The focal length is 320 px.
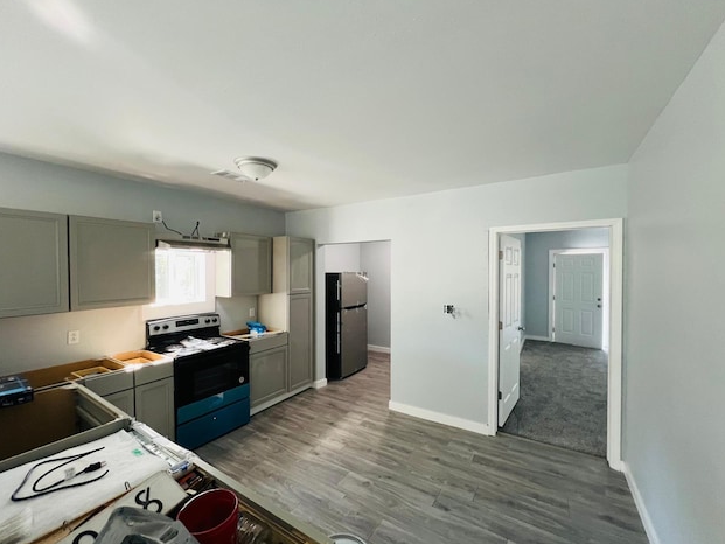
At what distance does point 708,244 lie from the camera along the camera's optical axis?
1.18 metres

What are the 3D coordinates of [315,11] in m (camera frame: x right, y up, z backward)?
(-0.15, 0.84, -1.03)

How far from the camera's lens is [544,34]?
1.12m

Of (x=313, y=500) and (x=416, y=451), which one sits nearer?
(x=313, y=500)

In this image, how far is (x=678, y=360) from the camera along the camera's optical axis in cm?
145

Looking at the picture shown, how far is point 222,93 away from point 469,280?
100 inches

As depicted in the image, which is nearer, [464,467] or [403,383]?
[464,467]

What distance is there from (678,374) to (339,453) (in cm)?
242

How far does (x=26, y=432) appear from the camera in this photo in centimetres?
189

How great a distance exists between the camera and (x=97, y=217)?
257 cm

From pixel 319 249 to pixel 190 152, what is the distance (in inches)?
87.7

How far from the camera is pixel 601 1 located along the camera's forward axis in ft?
3.24

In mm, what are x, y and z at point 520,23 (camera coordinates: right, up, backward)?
(537, 842, -1075)

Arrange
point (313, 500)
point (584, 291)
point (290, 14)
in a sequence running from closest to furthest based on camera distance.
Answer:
point (290, 14), point (313, 500), point (584, 291)

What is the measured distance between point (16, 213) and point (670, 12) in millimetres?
3494

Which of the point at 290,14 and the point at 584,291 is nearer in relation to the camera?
the point at 290,14

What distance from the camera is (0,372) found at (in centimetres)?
230

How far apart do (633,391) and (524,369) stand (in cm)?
302

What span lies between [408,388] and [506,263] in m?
1.72

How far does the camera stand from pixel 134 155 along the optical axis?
7.61 feet

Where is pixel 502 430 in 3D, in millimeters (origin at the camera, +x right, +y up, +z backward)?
(1401, -1578, -3129)

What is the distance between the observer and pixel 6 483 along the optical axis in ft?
3.81

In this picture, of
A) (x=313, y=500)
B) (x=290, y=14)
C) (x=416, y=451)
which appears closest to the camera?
(x=290, y=14)
